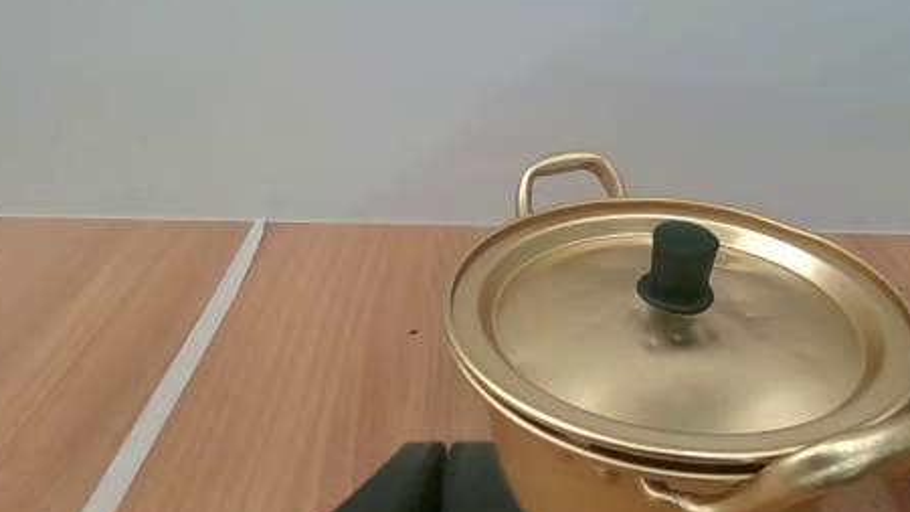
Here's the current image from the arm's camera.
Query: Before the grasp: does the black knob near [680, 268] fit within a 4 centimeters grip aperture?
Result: yes
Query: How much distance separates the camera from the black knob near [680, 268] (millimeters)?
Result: around 269 millimeters
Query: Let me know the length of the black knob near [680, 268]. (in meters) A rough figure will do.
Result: around 0.03 meters
